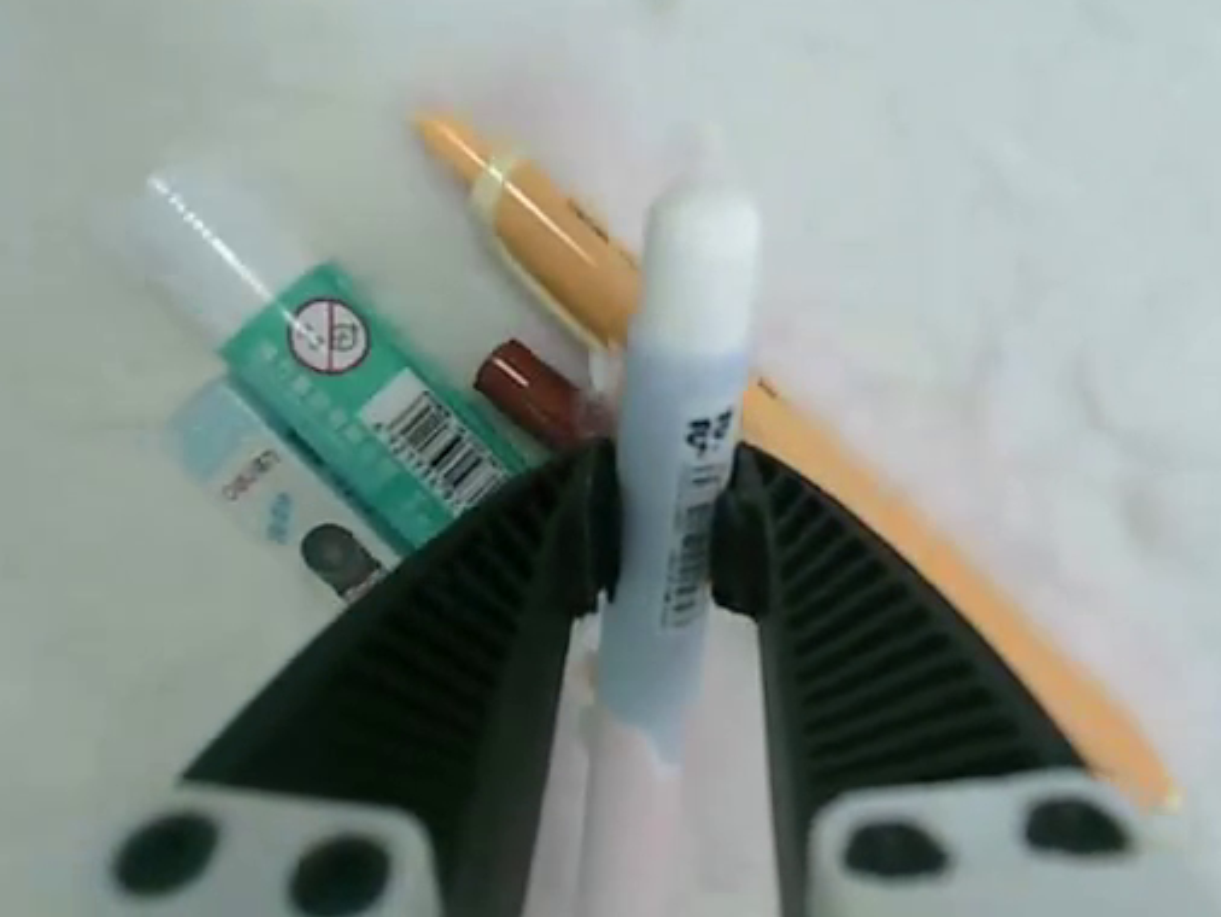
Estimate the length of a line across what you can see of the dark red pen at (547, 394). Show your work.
True size ≈ 1.0 cm
Edge pixels: (523, 428), (563, 374)
Size in the image = √((563 − 523)² + (428 − 374)²) = 67 px
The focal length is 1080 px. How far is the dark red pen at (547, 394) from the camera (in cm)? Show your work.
Distance from the camera = focal length × true size / size in the image = 1080 × 1.0 / 67 = 16.1 cm
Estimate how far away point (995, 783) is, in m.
0.083
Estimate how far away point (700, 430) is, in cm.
13.3
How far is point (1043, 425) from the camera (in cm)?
16.7
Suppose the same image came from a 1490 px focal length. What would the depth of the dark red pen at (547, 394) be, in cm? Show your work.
Distance from the camera = focal length × true size / size in the image = 1490 × 1.0 / 67 = 22.2 cm
